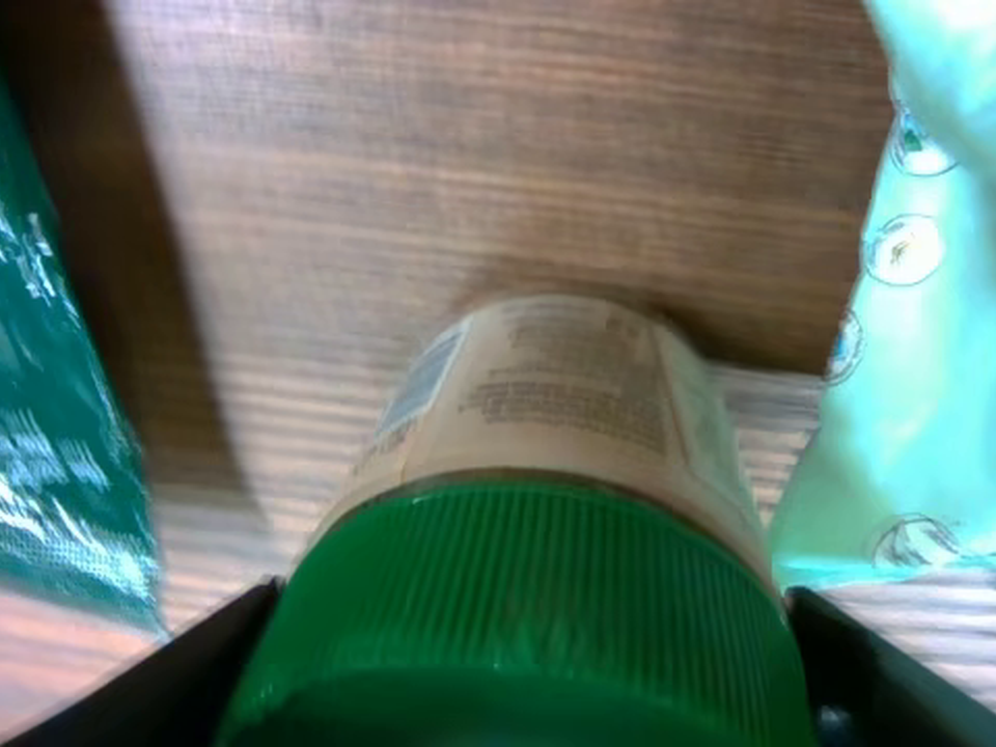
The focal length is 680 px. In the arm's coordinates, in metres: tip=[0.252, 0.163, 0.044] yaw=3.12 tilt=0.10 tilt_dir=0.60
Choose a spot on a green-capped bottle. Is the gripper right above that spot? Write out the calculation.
Green-capped bottle: at (540, 405)
Going straight down, the gripper lands at: (555, 412)
Error right in the picture ~ 0.000 m
Error up in the picture ~ 0.028 m
Picture right, in the arm's axes = (cos(yaw), sin(yaw)) = (cos(3.12), sin(3.12)) = (-1.000, 0.022)
Picture up, in the arm's axes = (-sin(yaw), cos(yaw)) = (-0.022, -1.000)
Move = error right * picture right + error up * picture up = 0.000 * (-1.000, 0.022) + 0.028 * (-0.022, -1.000) = (-0.001, -0.028) m
Target = tip + move = (0.252, 0.163) + (-0.001, -0.028) = (0.251, 0.135) m
Distance to move = sqrt((-0.001)**2 + (-0.028)**2) = 0.028 m
Lined up (within 0.02 m)? 0.028 >= 0.02, so no
